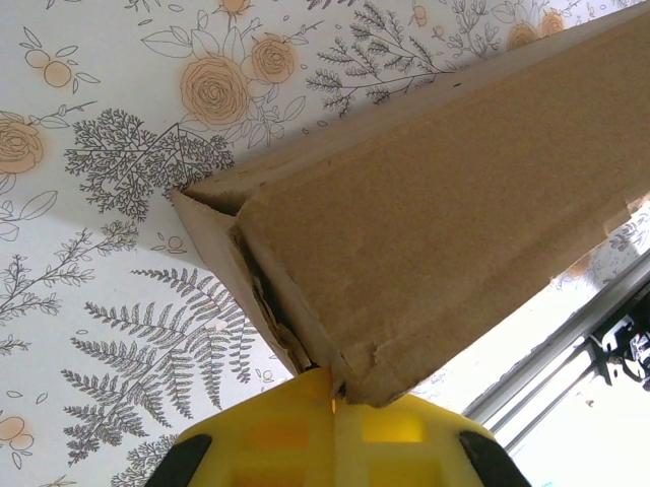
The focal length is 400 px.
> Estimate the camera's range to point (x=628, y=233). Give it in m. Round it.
Approximately 0.42 m.
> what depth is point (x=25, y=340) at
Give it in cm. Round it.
I'd estimate 20 cm.
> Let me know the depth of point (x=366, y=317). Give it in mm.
81 mm from the camera.
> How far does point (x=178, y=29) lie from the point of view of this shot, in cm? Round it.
Somewhere near 22 cm.
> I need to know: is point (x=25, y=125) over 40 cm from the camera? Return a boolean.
false
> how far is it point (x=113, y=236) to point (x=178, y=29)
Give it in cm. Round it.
That's roughly 12 cm.
